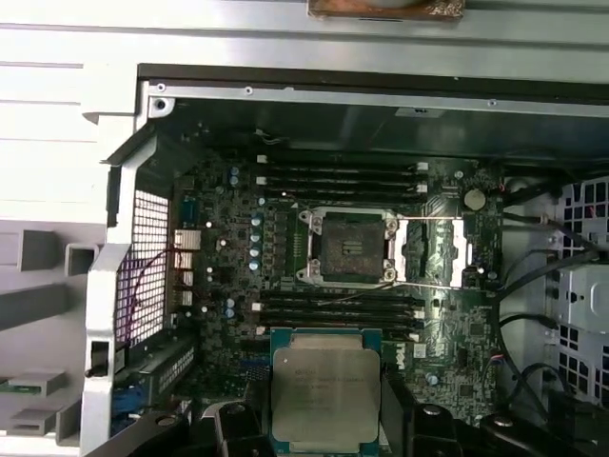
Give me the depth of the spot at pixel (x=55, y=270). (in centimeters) 37.3 centimeters
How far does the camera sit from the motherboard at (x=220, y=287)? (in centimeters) 35.7 centimeters
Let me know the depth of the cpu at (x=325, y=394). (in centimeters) 14.9 centimeters
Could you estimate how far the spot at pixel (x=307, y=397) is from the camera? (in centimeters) 14.9 centimeters
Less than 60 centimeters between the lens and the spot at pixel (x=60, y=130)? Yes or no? Yes
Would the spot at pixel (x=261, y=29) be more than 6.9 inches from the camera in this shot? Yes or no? Yes
